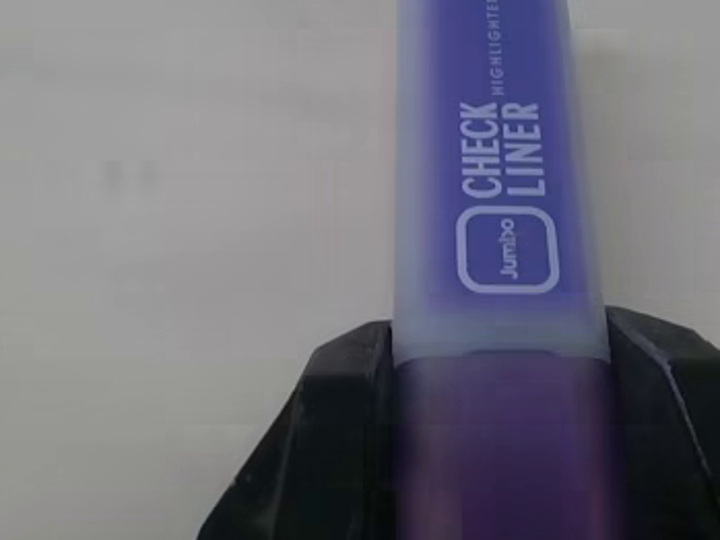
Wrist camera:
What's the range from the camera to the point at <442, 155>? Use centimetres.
It's about 9.8cm away.
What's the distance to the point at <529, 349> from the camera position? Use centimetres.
Its depth is about 8.5cm.
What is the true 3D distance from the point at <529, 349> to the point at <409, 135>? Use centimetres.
approx 3.3cm
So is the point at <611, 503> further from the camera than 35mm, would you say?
Yep
